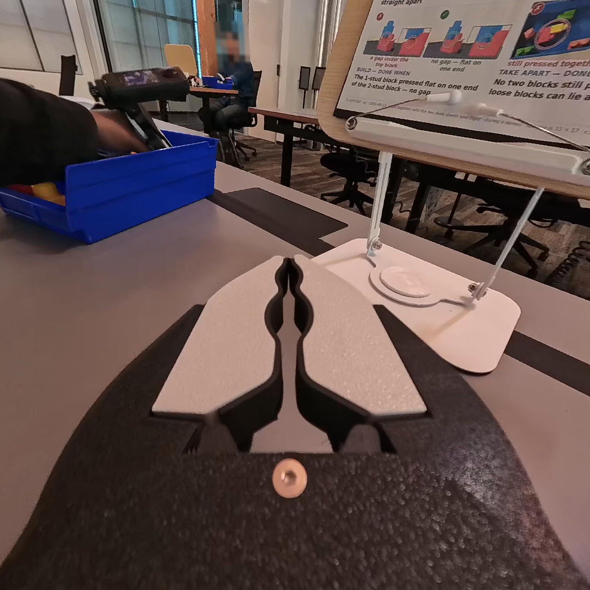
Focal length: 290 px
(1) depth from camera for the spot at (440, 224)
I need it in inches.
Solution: 96.3 in
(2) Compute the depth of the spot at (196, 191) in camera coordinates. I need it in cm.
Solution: 51.1 cm
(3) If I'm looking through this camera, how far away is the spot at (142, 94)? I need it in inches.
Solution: 15.0 in
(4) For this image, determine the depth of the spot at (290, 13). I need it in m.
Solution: 3.978 m
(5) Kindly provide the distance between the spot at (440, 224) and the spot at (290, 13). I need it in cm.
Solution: 411.6 cm
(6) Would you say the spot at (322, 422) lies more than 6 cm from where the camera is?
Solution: yes
